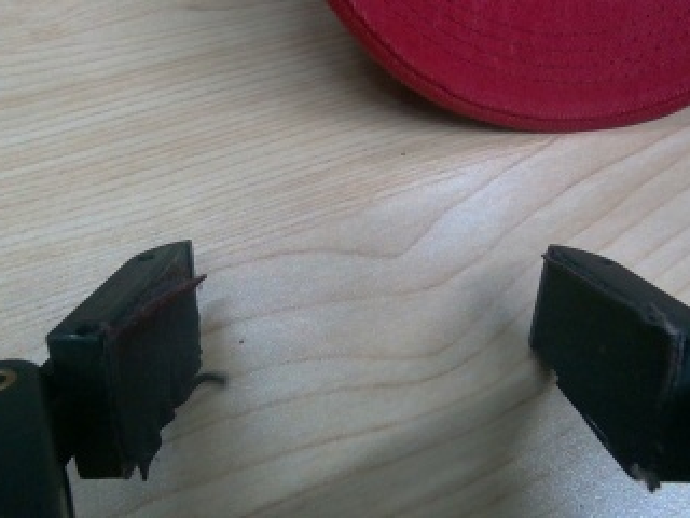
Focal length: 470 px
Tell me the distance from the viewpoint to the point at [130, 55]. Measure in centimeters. 14.3cm
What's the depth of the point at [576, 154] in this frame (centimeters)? 13.4cm
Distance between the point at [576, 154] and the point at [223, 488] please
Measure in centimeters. 12.4cm
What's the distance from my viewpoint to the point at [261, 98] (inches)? 5.4in
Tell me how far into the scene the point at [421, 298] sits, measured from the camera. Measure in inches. 4.4in
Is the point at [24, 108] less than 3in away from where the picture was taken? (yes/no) no
